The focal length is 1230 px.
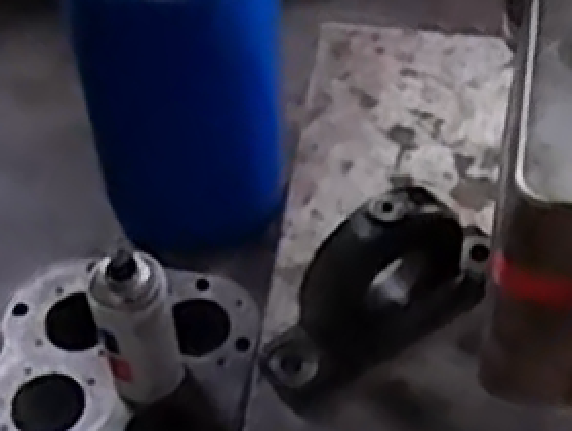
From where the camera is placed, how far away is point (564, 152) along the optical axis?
0.314 metres

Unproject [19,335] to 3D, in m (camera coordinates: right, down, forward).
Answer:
(-0.228, 0.103, 1.069)

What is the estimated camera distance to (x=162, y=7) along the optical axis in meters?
1.388

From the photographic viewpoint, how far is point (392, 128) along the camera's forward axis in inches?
30.82

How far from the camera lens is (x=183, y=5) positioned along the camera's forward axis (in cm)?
139.6

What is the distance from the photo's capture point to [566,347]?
349mm

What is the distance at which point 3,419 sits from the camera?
1.012 m

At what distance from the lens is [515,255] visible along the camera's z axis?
329 mm

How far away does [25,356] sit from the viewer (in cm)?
104.6

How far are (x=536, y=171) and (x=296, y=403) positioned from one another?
36.7cm

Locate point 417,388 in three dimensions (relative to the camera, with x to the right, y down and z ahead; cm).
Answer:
(7.0, 9.2, 65.2)

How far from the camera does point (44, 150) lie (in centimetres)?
192.5

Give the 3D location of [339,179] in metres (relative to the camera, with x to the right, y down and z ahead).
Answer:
(0.033, -0.022, 0.757)
